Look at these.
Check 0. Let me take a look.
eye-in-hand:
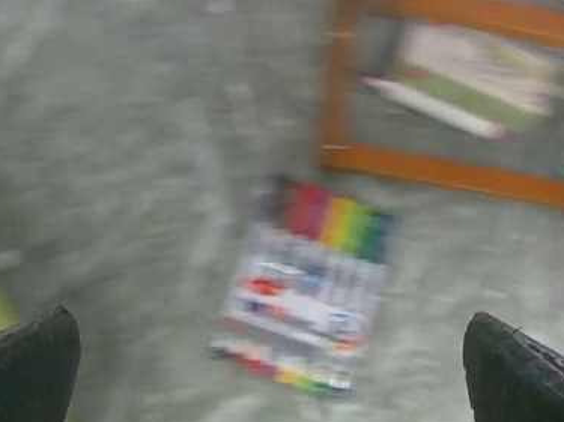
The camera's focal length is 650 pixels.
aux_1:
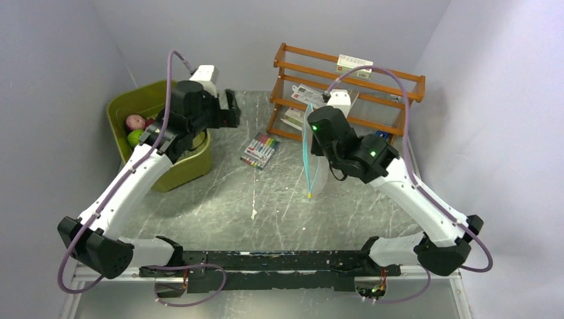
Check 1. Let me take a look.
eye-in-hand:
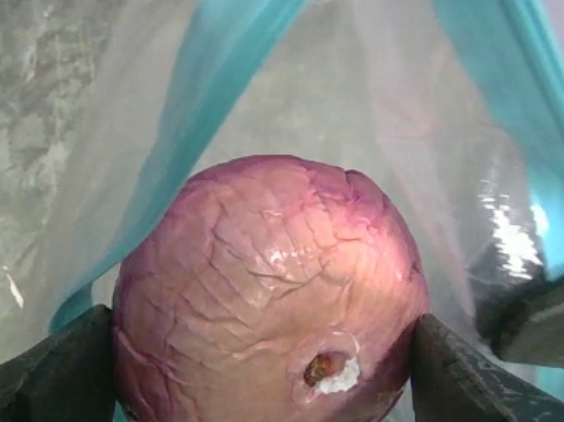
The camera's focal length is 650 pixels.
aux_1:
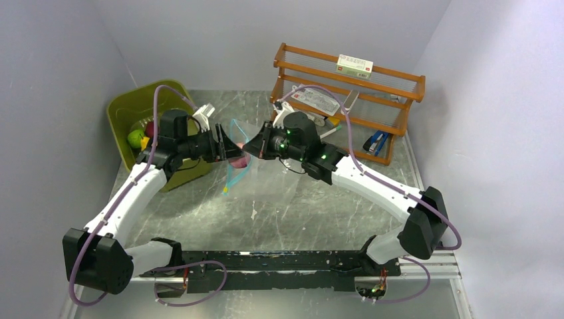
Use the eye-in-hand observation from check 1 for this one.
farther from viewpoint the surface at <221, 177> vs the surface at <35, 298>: The surface at <35, 298>.
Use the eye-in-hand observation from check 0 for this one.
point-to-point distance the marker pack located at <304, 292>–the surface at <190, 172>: 12 cm.
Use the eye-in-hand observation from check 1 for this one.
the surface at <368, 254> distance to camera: 13 cm.
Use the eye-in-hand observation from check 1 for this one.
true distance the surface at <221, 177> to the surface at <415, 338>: 5 cm.
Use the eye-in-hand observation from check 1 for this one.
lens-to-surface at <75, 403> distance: 11 cm.
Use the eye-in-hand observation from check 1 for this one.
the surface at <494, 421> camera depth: 8 cm.
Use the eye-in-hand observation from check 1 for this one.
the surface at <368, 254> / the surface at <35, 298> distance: 25 cm.
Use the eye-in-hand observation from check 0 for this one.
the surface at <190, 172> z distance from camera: 48 cm.
